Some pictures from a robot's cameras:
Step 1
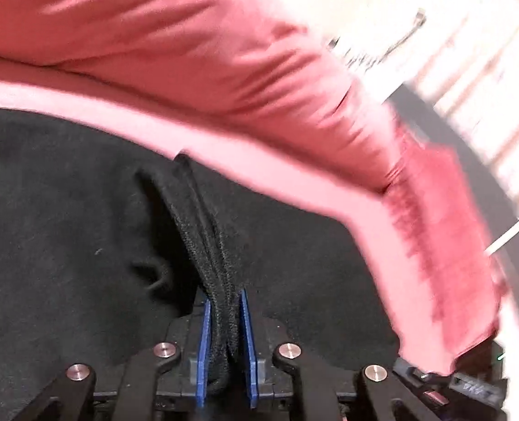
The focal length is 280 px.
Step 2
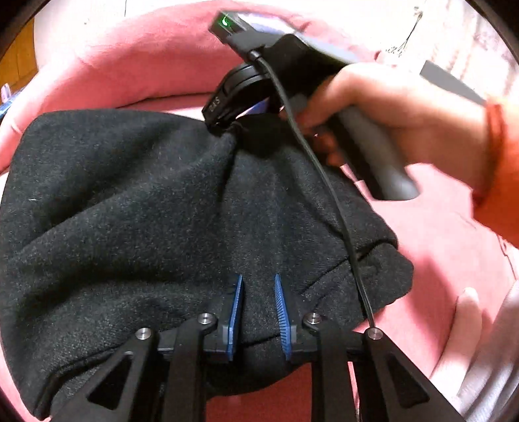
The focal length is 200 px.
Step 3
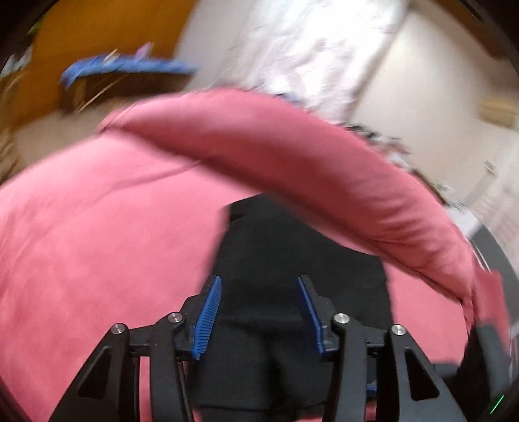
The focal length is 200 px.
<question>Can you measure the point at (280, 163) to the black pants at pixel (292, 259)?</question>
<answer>Approximately 10 inches</answer>
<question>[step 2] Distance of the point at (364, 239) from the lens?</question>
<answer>Approximately 5 inches</answer>
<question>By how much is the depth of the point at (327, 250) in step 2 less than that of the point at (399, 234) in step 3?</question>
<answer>12 inches</answer>
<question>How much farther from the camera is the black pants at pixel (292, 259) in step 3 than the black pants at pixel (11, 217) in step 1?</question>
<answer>3 inches</answer>
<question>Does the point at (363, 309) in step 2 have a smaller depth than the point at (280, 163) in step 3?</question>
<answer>Yes</answer>
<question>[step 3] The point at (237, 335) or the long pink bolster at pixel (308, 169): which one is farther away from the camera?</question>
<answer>The long pink bolster at pixel (308, 169)</answer>
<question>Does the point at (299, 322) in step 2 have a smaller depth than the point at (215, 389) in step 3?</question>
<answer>Yes</answer>
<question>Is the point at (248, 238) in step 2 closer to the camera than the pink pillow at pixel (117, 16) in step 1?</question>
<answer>Yes</answer>
